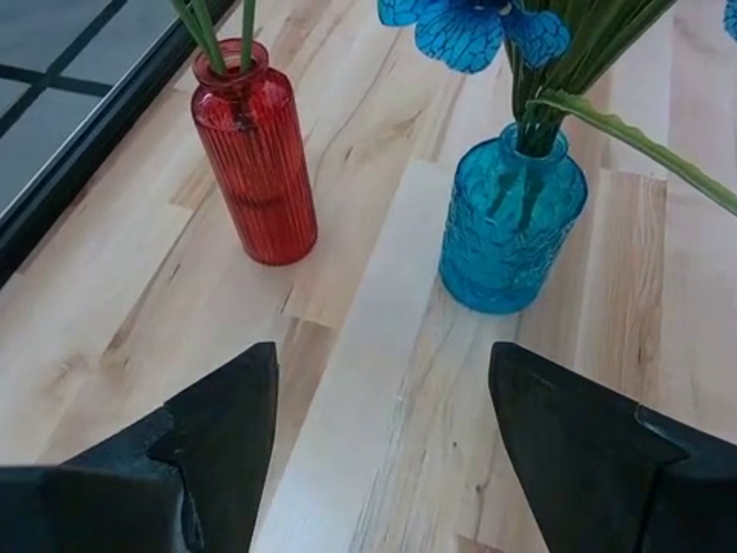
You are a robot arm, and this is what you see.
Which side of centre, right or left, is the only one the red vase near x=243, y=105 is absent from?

Right

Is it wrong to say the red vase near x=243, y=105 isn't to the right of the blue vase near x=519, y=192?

No

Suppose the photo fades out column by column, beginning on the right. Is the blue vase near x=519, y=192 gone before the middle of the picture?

Yes

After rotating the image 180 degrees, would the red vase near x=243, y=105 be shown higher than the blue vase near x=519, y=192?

No

